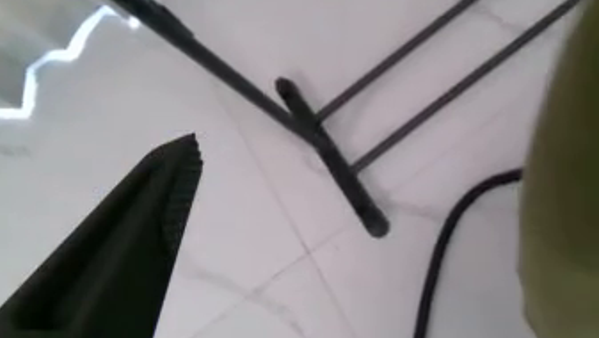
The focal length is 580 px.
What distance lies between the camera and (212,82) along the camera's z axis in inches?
53.08

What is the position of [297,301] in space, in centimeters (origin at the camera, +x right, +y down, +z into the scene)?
(0.1, 25.1, 110.2)

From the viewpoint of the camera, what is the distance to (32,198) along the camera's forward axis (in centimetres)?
146.9

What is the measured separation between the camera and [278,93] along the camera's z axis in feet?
4.134

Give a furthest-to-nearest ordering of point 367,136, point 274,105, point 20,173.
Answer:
point 20,173
point 367,136
point 274,105

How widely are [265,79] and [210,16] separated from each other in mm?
246

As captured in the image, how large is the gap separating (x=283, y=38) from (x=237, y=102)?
175 mm

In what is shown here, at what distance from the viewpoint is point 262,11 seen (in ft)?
4.413

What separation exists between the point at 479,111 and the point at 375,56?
0.253 metres

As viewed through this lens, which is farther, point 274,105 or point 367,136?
point 367,136

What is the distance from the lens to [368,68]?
1.184m

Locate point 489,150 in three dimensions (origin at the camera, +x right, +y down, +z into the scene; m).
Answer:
(0.349, -0.034, 1.024)

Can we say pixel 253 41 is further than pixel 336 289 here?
Yes

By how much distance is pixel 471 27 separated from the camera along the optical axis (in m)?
1.105

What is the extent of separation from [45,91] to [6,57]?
0.119 meters

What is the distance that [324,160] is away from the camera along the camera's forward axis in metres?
1.119

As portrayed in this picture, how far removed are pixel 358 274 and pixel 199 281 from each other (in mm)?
340

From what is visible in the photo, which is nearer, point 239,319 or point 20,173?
point 239,319

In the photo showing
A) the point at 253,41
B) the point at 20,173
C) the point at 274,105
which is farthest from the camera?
the point at 20,173

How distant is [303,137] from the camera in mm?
1061

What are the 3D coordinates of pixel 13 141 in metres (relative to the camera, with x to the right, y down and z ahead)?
(-0.714, -0.070, 1.556)

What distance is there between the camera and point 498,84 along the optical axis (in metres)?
1.050

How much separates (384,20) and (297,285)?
1.875 ft
